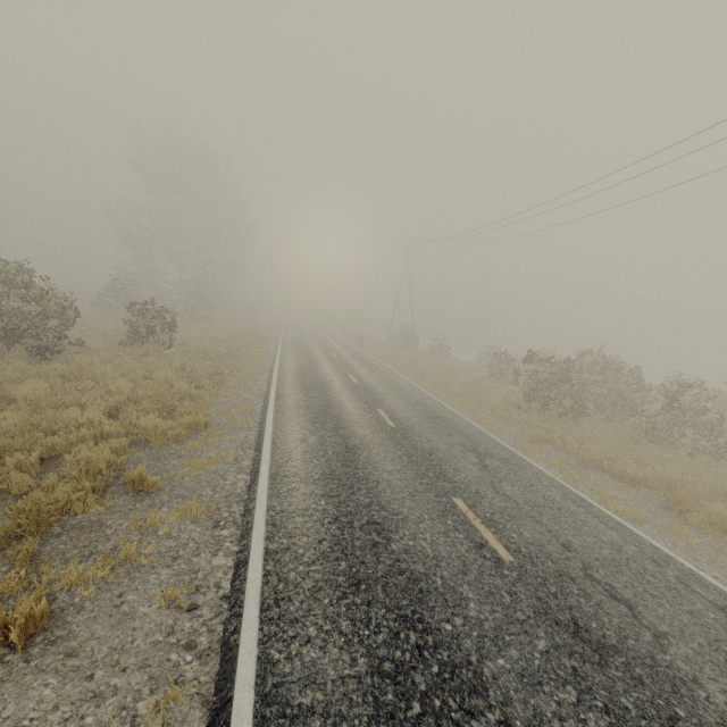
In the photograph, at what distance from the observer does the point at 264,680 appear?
128 inches

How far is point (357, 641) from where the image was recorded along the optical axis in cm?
374

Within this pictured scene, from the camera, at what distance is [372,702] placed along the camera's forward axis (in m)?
3.17

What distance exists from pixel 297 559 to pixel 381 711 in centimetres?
203

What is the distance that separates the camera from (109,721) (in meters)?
2.92

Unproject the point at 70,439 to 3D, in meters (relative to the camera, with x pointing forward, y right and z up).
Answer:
(7.31, -5.88, -1.52)

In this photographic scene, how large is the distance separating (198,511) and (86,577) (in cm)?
165

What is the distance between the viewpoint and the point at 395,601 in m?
4.31

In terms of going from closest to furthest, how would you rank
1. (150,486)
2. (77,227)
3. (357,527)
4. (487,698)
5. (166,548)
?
(487,698)
(166,548)
(357,527)
(150,486)
(77,227)

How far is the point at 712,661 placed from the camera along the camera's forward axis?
417cm

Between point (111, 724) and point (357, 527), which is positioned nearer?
point (111, 724)

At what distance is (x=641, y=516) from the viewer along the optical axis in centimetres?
793

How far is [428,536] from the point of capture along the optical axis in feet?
18.6

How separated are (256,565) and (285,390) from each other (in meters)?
9.22

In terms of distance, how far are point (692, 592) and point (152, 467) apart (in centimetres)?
919

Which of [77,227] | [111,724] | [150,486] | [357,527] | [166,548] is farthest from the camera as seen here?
[77,227]

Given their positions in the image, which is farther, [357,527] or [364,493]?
[364,493]

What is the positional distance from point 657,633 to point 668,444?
44.2 ft

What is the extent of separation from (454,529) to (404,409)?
24.3 feet

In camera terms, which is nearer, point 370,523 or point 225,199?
point 370,523
